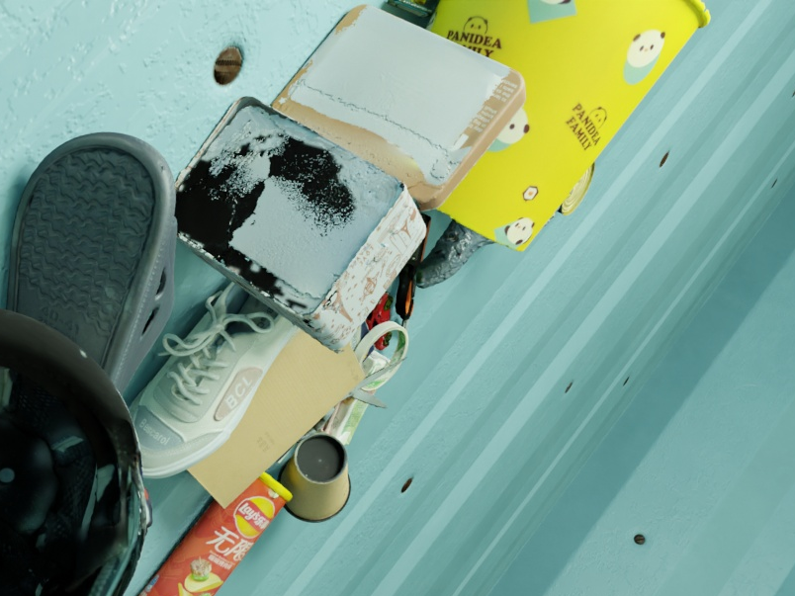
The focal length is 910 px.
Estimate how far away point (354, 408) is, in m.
1.085
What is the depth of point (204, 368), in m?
0.765
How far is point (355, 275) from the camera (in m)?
0.805
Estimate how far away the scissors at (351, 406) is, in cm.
101.4
